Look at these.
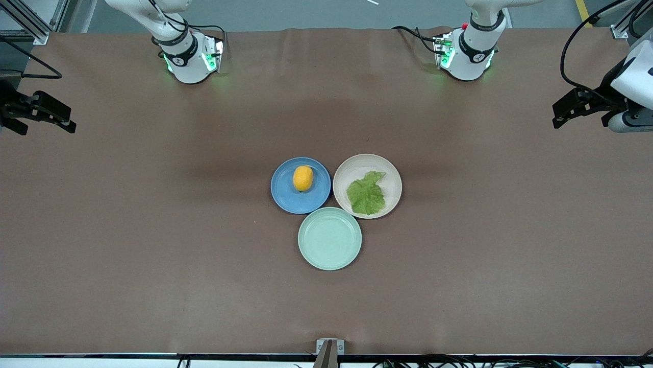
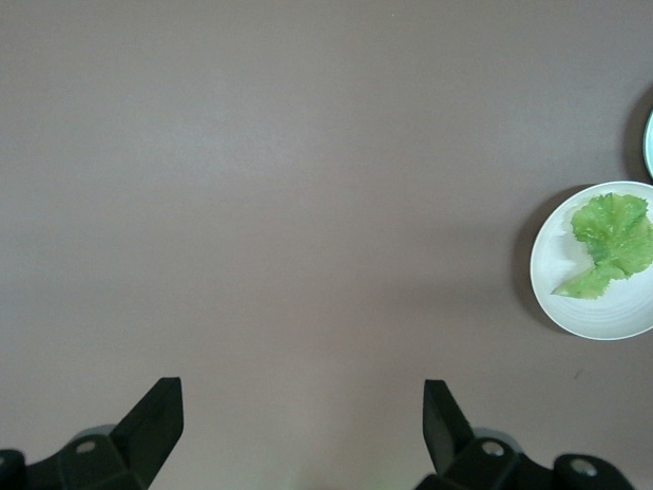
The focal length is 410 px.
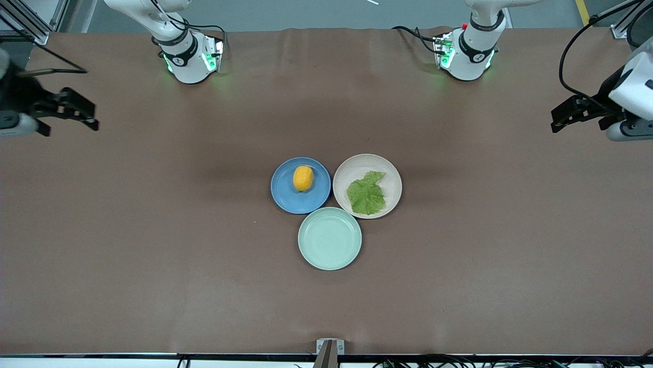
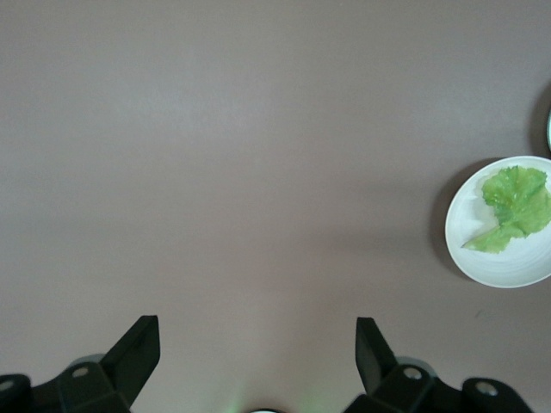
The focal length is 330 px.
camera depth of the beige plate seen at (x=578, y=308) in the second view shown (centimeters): 59.0
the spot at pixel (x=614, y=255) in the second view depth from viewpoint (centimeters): 56.6
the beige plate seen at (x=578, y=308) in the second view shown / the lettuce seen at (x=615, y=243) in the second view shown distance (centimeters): 10.5
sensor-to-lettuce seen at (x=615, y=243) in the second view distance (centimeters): 56.3
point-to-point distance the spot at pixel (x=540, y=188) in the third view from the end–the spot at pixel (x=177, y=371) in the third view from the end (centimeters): 62.4
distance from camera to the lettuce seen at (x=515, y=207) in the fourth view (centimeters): 55.0
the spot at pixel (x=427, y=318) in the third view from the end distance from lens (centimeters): 61.8
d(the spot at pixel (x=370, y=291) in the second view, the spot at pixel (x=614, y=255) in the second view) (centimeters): 34.5
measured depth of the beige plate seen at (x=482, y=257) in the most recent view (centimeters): 58.2
